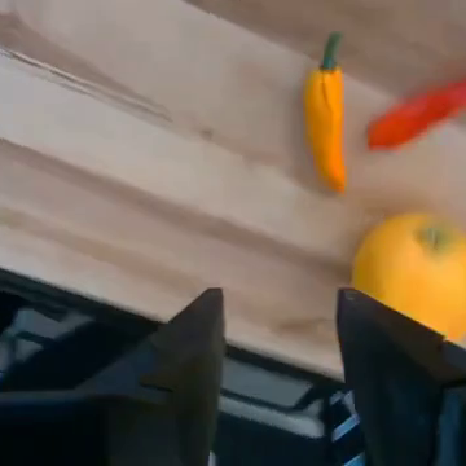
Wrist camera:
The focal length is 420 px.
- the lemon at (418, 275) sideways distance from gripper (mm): right: 58
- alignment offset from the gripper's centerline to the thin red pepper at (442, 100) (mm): right: 61, then up: 48
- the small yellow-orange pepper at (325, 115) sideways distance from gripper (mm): right: 19
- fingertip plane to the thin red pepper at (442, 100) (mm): 66
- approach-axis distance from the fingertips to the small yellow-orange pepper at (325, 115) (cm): 7
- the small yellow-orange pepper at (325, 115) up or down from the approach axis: up
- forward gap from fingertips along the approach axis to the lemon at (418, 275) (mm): 57
